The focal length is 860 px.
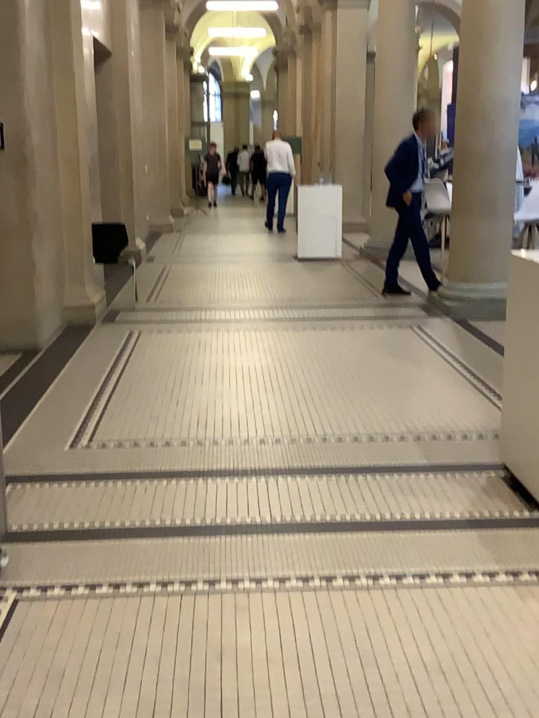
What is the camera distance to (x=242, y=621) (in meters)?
2.76

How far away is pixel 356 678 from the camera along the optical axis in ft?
8.08

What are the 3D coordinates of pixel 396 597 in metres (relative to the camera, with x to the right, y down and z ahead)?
(0.43, 0.80, 2.92)

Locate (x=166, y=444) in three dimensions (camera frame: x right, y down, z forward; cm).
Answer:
(-52, 43, 437)

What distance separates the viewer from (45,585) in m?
2.99

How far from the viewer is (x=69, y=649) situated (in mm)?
2605

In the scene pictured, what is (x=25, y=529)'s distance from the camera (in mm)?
3432

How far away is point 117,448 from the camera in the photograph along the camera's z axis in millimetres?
4327

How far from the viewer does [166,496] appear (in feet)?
12.3

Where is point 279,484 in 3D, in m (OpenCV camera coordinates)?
(0.04, 0.56, 3.89)

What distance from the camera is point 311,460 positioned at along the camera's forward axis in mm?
4166

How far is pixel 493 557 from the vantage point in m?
3.18
